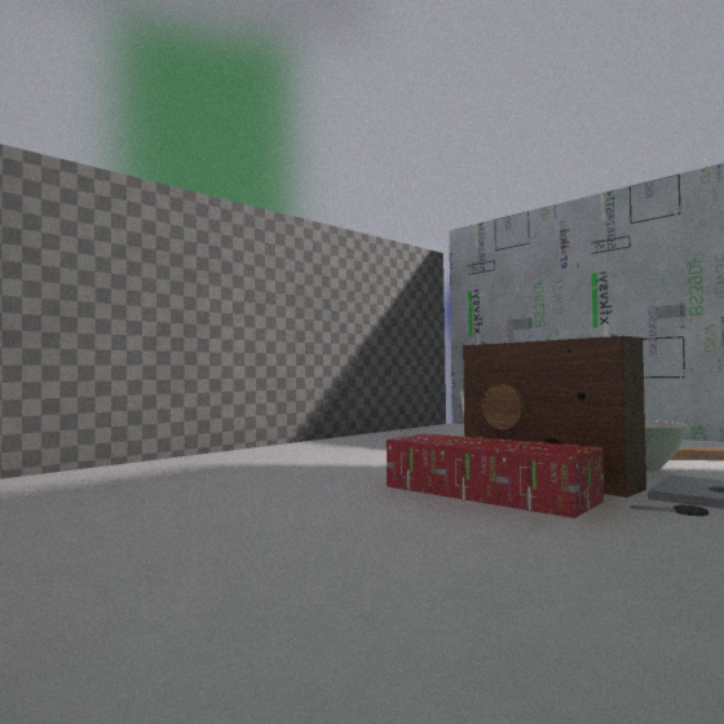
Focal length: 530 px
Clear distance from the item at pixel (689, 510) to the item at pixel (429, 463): 1.0 in
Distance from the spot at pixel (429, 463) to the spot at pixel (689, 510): 8.9 in
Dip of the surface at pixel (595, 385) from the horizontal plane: 90°
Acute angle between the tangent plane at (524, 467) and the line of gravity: 0°
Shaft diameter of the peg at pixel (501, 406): 2.0 in
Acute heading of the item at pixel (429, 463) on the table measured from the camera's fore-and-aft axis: 48°
